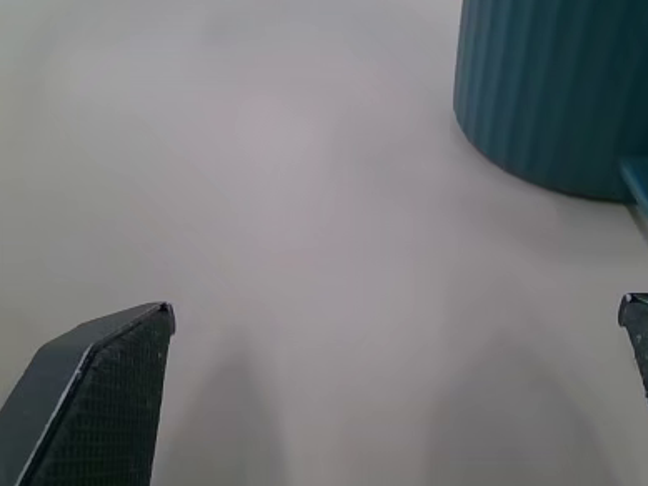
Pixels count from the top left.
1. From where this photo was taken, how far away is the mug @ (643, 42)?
13.8 centimetres.
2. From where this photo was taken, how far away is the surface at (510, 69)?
16.3 centimetres.
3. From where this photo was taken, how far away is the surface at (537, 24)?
15.2 centimetres.
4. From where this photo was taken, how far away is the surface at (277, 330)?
13.9 centimetres.
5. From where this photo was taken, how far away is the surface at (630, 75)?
14.5 centimetres.
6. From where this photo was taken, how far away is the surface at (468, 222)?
17.4 centimetres.
